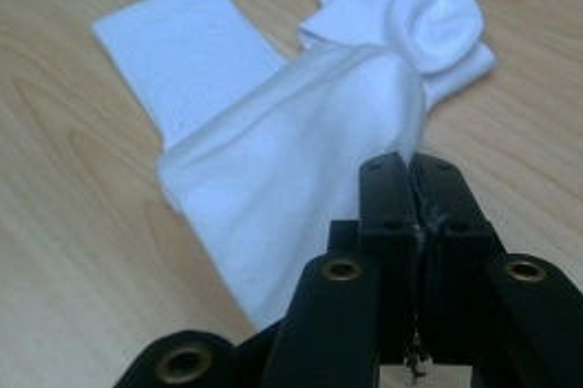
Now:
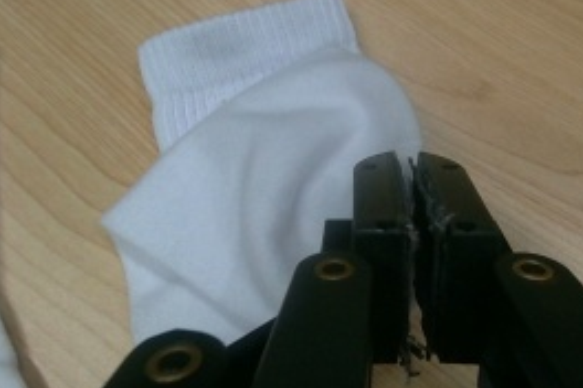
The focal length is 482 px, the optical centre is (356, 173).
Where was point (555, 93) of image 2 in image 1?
[561, 0]
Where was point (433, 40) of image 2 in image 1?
out of view
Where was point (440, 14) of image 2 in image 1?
out of view
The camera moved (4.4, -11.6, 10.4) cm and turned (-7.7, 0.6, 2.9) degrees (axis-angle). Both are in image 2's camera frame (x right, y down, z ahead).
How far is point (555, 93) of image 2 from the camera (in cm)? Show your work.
In image 1: (561, 0)
Lens distortion: small
Without the rotation = (561, 0) rotated by (7.7, -0.6, -2.9) degrees = (556, -87)
Disparity in y = -87 − 93 = -180 px
Pixels from centre = -87 − 173 = -260 px
Depth = (focal length × move down − pixels from centre × move ahead) / disparity = (482 × (-11.6) − (-260) × 10.4) / (-180) = (-5591.2 − (-2704)) / (-180) = -2887.2 / (-180) = 16.0 cm
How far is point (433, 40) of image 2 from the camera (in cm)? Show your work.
In image 1: out of view, so can't triangulate
Depth ≈ 16.7 cm
